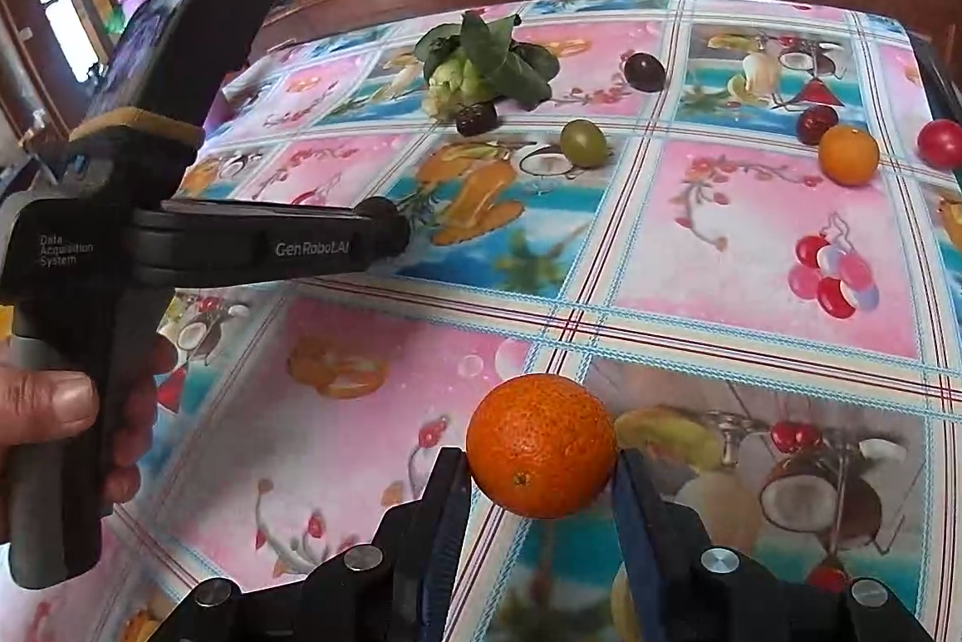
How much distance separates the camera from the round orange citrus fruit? The photo places the round orange citrus fruit at a depth of 10.7 centimeters.
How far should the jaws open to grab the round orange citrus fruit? From the image, the width of the round orange citrus fruit is estimated at 3.5 centimeters.
